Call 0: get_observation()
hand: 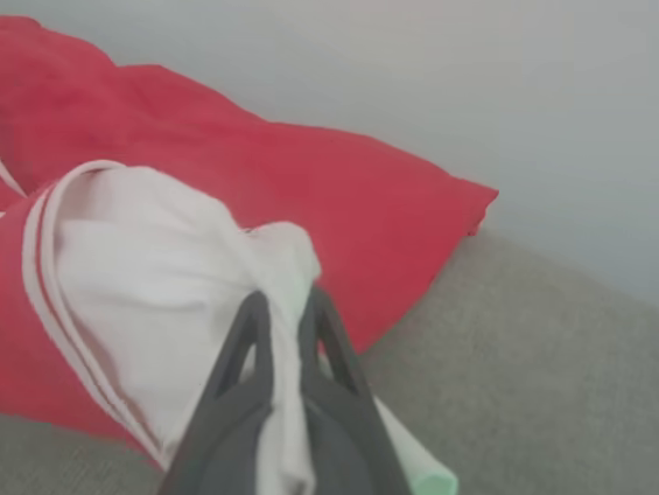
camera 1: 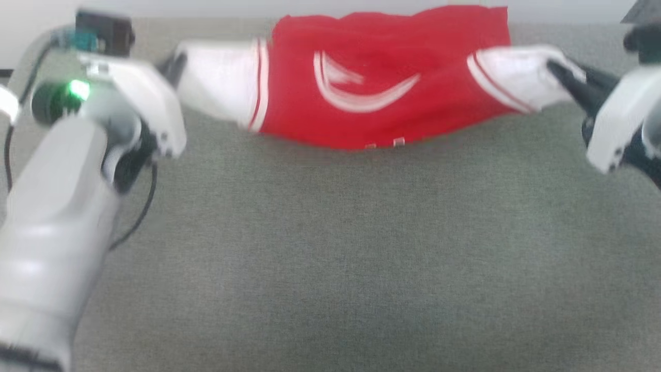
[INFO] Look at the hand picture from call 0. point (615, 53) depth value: 37.6 cm
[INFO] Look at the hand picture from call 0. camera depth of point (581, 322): 30.7 cm
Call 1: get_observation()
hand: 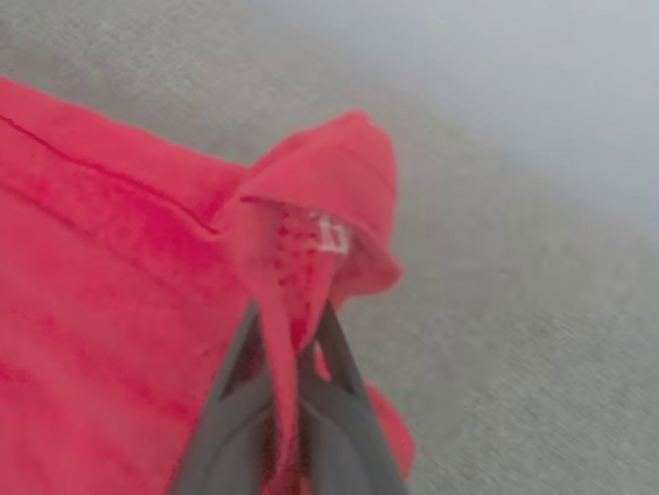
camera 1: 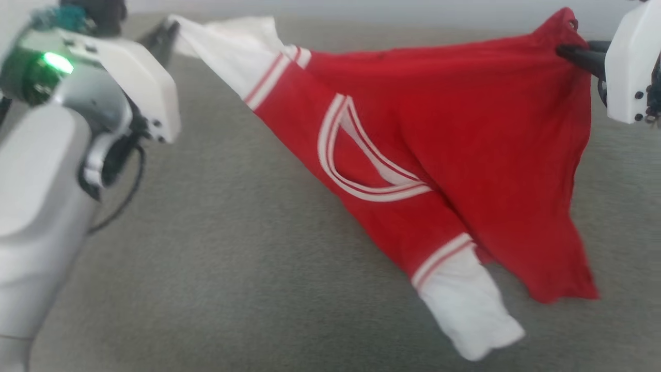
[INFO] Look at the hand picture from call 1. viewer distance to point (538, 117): 46.3 cm
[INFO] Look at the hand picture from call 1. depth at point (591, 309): 31.3 cm
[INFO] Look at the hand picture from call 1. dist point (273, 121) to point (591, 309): 19.6 cm
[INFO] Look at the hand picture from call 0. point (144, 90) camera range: 34.5 cm
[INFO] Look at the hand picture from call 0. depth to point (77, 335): 13.2 cm
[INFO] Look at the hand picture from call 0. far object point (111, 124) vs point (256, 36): point (256, 36)
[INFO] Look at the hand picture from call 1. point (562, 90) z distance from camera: 43.7 cm
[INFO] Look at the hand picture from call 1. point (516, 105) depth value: 46.8 cm
